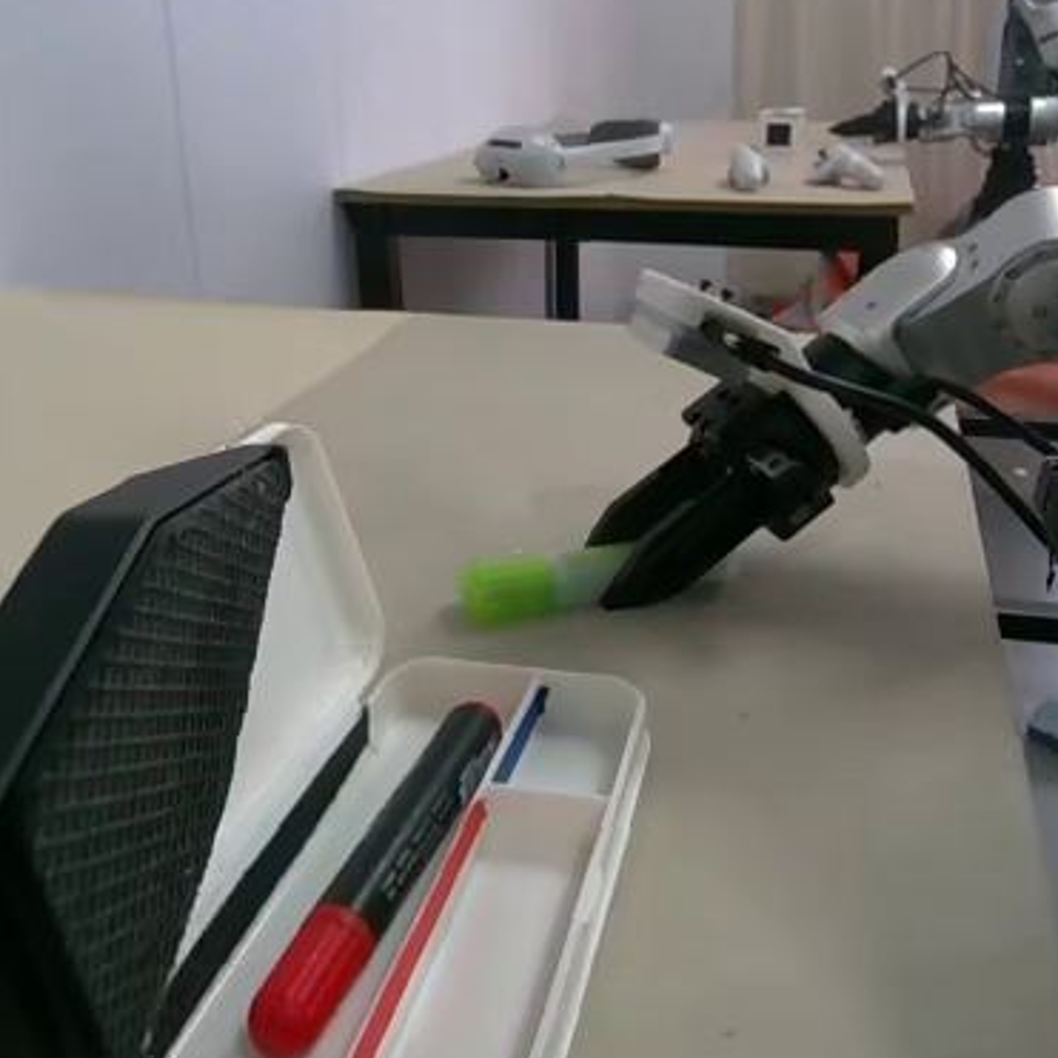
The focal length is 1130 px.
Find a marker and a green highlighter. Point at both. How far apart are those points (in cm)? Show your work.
Marker: at (326, 956), depth ≈ 25.1 cm
Green highlighter: at (511, 588), depth ≈ 41.0 cm
Difference in the image plane ≈ 6.8 cm
Depth difference = 41.0 - 25.1 = 15.9 cm
Distance = √(difference in the image plane² + depth difference²) = √(6.8² + 15.9²) = 17.3 cm
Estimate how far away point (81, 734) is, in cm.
6.4
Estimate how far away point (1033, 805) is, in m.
0.31
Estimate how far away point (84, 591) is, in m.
0.07
